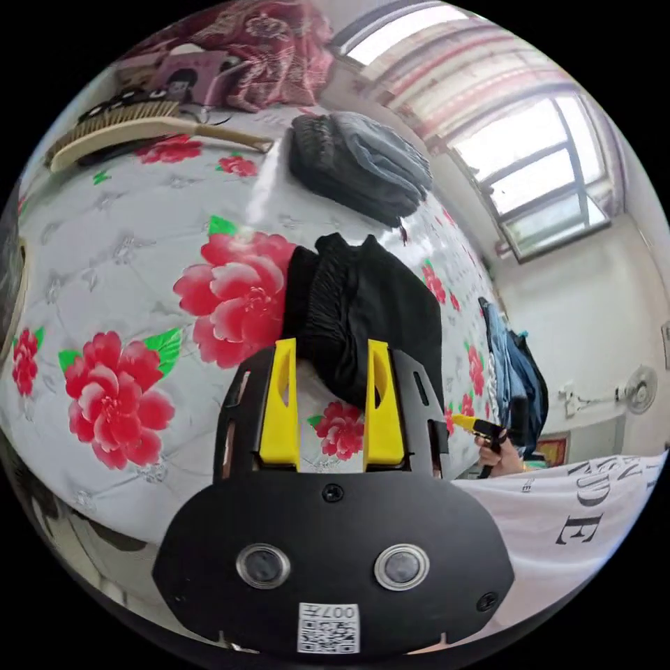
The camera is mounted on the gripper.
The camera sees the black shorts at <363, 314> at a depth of 10.6in.
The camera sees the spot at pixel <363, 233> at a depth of 15.9in.
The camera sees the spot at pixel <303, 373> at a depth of 9.2in.
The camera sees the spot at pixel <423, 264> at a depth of 22.7in.
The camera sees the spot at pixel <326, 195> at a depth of 14.1in.
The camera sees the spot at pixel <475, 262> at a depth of 57.0in.
